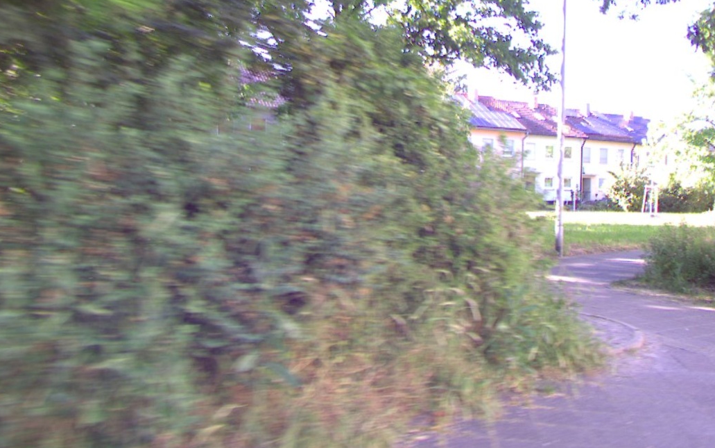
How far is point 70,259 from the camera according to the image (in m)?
3.05

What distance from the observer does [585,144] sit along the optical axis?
63.2 m

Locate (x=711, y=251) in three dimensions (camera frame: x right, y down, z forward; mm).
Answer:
(5033, 379, 9695)

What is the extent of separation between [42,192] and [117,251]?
0.43m

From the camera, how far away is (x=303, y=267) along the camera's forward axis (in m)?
4.12

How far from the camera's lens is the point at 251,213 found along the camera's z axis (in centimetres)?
360

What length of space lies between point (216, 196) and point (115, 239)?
0.65 metres

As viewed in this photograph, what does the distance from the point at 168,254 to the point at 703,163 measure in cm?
4284

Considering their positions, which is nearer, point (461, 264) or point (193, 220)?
point (193, 220)

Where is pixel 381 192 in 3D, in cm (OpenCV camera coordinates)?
(16, -20, 448)

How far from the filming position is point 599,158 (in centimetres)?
6388

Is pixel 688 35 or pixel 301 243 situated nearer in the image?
pixel 301 243

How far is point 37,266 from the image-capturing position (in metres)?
3.13

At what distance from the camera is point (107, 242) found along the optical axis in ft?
10.5

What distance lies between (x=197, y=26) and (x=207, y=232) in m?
1.36

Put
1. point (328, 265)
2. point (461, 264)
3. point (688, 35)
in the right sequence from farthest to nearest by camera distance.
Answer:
1. point (688, 35)
2. point (461, 264)
3. point (328, 265)

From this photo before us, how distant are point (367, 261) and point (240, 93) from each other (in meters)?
1.23

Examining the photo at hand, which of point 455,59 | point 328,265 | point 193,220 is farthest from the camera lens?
point 455,59

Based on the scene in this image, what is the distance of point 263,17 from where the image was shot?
4.40 m

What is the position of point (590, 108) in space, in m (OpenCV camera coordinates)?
(23.29, -11.11, 67.87)

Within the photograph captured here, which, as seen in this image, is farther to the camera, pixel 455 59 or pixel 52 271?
pixel 455 59

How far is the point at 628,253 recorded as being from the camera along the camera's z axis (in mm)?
14014

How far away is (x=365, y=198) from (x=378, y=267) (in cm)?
70
